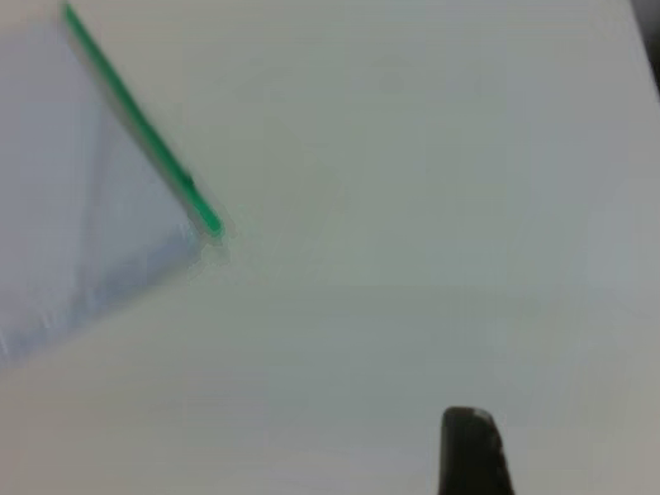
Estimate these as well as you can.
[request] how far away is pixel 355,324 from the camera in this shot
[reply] 21.4 inches
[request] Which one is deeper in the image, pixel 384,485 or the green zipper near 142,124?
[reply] the green zipper near 142,124
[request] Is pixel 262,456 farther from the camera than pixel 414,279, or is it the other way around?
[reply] pixel 414,279
